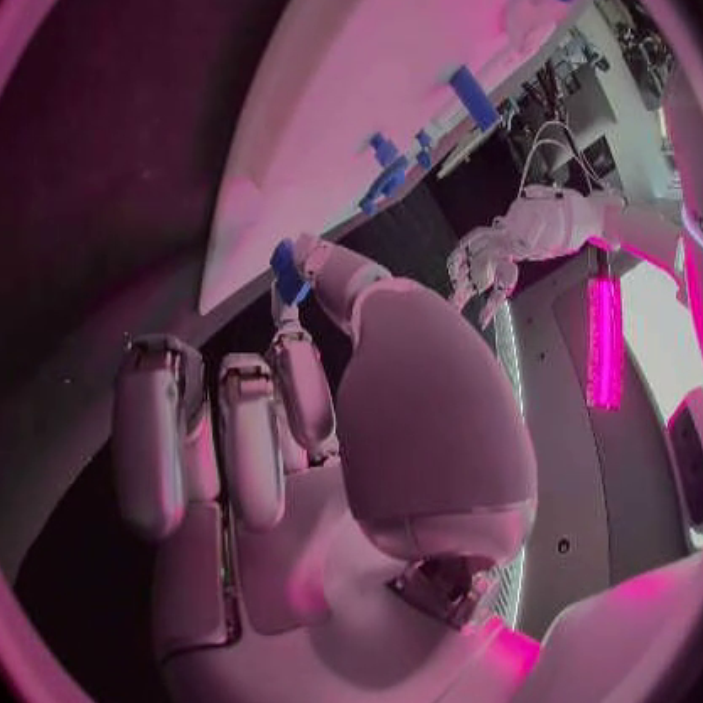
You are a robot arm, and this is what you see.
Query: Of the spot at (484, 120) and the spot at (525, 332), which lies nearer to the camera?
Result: the spot at (484, 120)
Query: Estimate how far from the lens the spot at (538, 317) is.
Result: 209.7 centimetres
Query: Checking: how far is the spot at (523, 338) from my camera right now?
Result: 213.2 centimetres
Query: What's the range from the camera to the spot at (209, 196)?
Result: 7.8 centimetres
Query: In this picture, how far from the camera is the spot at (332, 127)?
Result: 7.2 centimetres
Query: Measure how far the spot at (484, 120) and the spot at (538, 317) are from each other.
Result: 288.4 centimetres
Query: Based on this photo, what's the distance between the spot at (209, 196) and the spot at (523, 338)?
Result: 285.5 centimetres
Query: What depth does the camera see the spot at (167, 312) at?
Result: 11.5 centimetres
